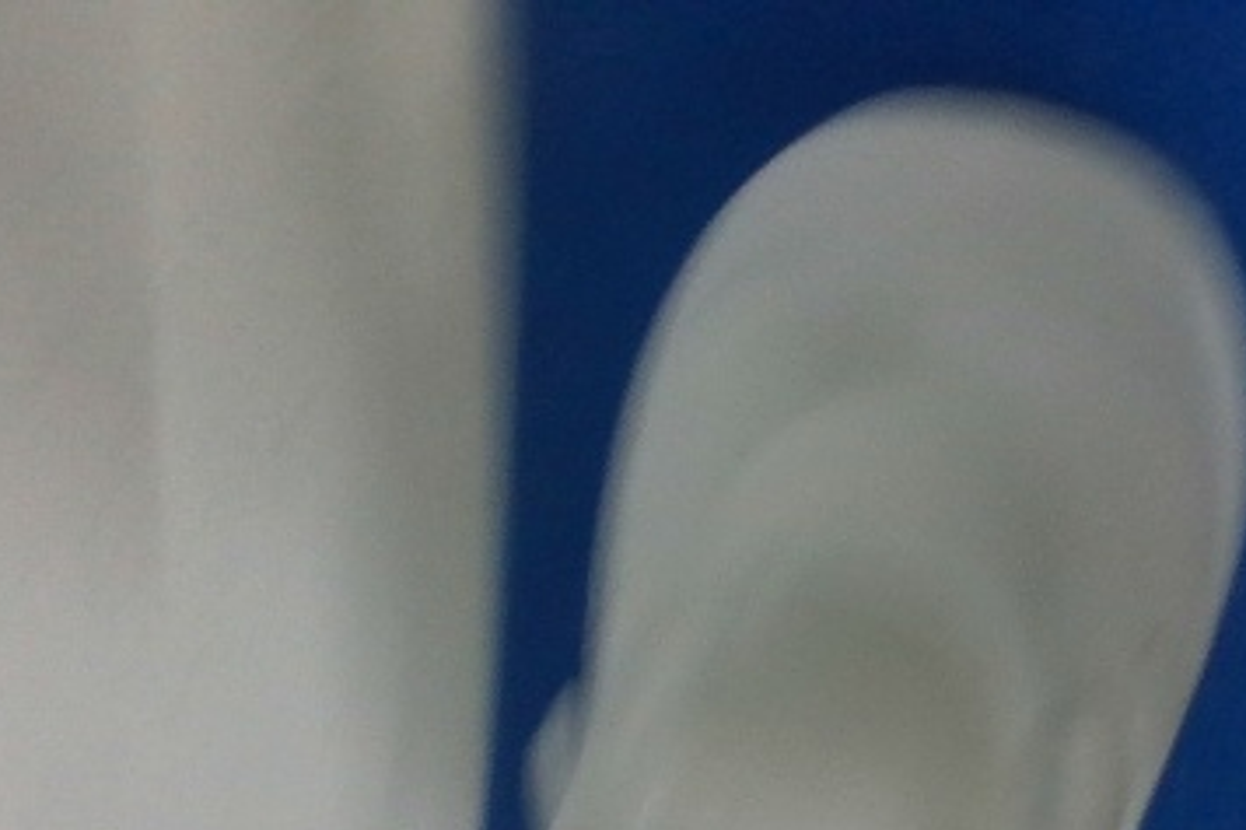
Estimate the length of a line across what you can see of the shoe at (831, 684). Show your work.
Physical span ~ 5.7 cm
Edges: (596, 626), (1159, 767)
Span in pixels = sqrt((1159 - 596)**2 + (767 - 626)**2) = 580 px
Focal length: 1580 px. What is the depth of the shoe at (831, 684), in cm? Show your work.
Depth = focal length * physical span / span in pixels = 1580 * 5.7 / 580 = 15.5 cm
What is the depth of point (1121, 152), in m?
0.128
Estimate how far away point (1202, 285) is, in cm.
13.1
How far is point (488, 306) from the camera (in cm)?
14.7
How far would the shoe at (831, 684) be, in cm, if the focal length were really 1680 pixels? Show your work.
Depth = focal length * physical span / span in pixels = 1680 * 5.7 / 580 = 16.5 cm
